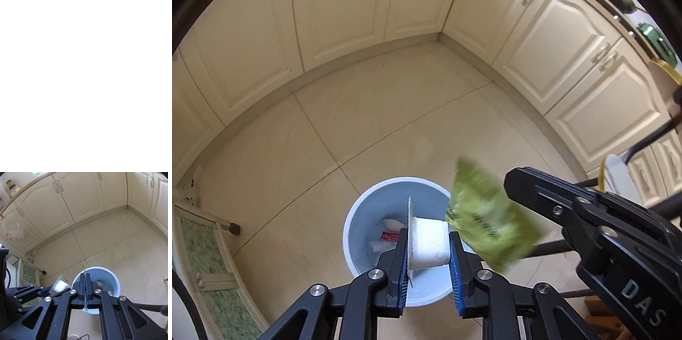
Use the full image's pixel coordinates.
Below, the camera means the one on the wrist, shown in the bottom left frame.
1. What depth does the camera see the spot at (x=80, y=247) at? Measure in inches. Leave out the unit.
33.5
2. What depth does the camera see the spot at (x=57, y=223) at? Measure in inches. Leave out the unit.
33.0
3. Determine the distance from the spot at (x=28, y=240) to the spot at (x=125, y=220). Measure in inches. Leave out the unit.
49.9
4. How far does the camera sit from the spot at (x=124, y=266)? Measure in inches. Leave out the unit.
24.3
